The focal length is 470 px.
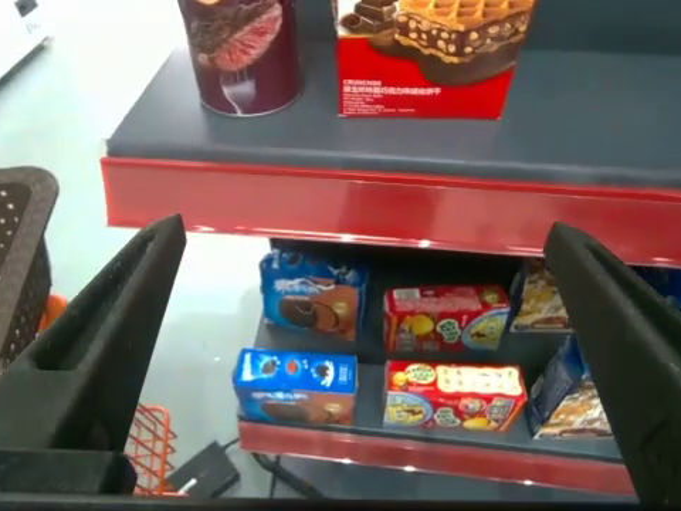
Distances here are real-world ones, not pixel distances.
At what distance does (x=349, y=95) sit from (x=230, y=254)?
1.184m

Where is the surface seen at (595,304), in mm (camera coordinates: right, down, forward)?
(57, 11, 105)

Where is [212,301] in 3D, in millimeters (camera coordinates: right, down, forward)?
(-365, 131, 1308)

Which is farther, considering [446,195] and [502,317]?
[502,317]

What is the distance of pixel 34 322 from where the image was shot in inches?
12.69

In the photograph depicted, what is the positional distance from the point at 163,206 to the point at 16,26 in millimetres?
2679

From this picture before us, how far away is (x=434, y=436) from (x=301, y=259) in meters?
0.274

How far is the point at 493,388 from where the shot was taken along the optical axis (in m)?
0.507

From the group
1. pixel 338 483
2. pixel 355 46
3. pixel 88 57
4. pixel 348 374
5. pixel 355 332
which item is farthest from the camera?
pixel 88 57

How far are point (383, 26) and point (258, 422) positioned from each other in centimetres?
46.9

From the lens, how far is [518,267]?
62.1 cm

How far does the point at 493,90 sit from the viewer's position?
0.849 feet

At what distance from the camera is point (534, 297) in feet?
1.947

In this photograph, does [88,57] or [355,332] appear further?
[88,57]

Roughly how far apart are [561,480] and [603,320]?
57.2cm

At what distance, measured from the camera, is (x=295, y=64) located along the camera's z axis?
272 millimetres

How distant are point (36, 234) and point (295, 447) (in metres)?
0.402

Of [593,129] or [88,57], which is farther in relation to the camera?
[88,57]

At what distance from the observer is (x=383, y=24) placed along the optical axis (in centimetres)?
23.3

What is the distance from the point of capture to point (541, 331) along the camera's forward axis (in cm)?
63.8

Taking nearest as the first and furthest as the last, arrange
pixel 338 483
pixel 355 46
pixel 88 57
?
pixel 355 46
pixel 338 483
pixel 88 57

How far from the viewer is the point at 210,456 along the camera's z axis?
98.8 cm

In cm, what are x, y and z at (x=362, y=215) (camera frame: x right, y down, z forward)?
(1.2, -2.2, 25.8)
